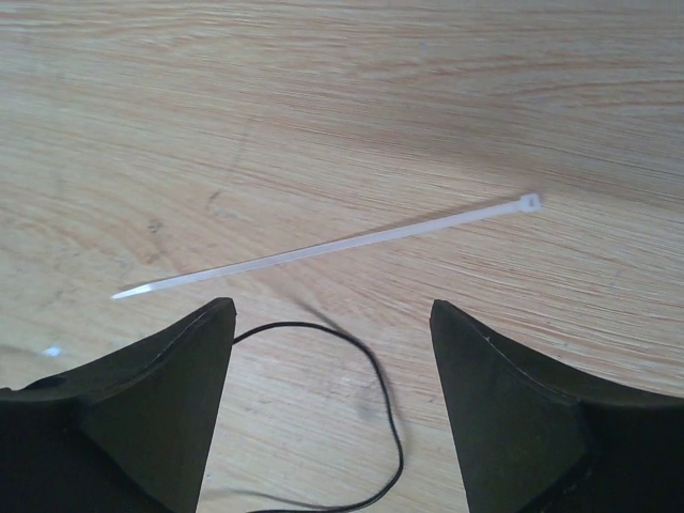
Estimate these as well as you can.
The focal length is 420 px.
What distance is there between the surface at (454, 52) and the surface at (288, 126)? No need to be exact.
about 3 inches

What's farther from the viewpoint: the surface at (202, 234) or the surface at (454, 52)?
the surface at (202, 234)

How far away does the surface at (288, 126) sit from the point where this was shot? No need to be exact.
about 9 inches

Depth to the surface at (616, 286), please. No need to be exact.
about 8 inches

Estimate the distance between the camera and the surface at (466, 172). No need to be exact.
about 8 inches

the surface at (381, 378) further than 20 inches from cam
no

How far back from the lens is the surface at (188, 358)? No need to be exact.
about 4 inches

